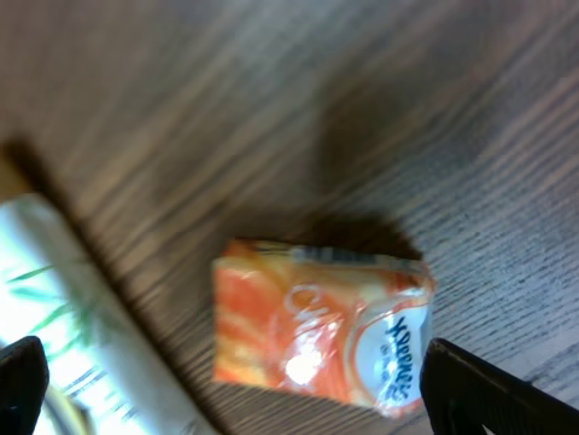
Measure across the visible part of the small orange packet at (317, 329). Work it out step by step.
Actual size ≈ 5.2 cm
Endpoints: (308, 394), (329, 248)
Size in pixels = √((329 − 308)² + (394 − 248)²) = 148 px
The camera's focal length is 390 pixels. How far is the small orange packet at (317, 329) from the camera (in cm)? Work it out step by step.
Distance = focal length × actual size / size in pixels = 390 × 5.2 / 148 = 13.7 cm
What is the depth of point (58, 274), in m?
0.15
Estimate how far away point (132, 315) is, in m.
0.19
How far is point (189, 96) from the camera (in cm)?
14.8
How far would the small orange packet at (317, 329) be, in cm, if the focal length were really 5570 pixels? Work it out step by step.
Distance = focal length × actual size / size in pixels = 5570 × 5.2 / 148 = 195.7 cm
